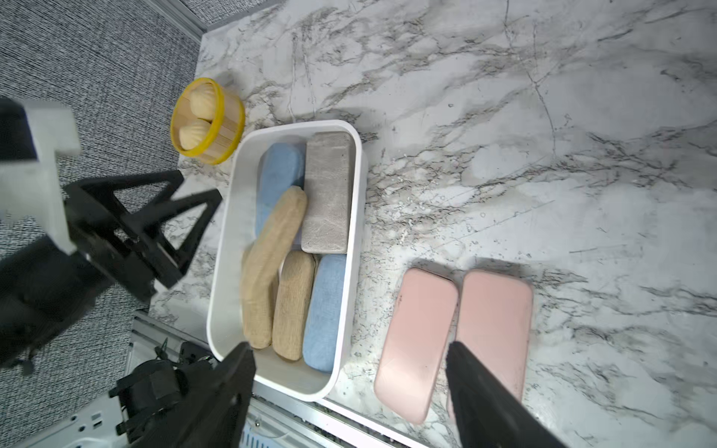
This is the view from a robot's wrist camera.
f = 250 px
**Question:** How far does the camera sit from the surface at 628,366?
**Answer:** Roughly 0.250 m.

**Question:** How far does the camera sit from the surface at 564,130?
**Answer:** Roughly 0.303 m.

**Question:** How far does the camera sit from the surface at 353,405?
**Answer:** Roughly 0.365 m.

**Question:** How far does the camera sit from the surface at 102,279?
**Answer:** Roughly 0.198 m.

